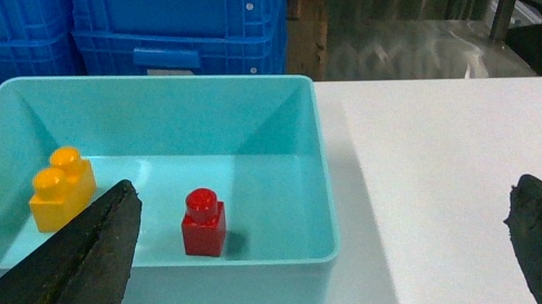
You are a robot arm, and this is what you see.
1. relative position of the red block wrt fingertips in gripper coords
1) 7.8 cm right, then 20.2 cm down, then 18.3 cm forward
2) 7.8 cm left, then 20.2 cm down, then 18.3 cm forward
3) 7.8 cm left, then 20.2 cm up, then 18.3 cm forward
4) 7.8 cm right, then 20.2 cm up, then 18.3 cm forward
2) 7.8 cm left, then 20.2 cm down, then 18.3 cm forward
2. side-to-side offset of the blue box at pixel (x=240, y=137) from fingertips
1) 6.3 cm right
2) 6.3 cm left
2) 6.3 cm left
3. Robot, how far forward along the gripper's axis is the blue box at pixel (x=240, y=137) from your fingertips?
1) 32.4 cm
2) 50.5 cm
1) 32.4 cm
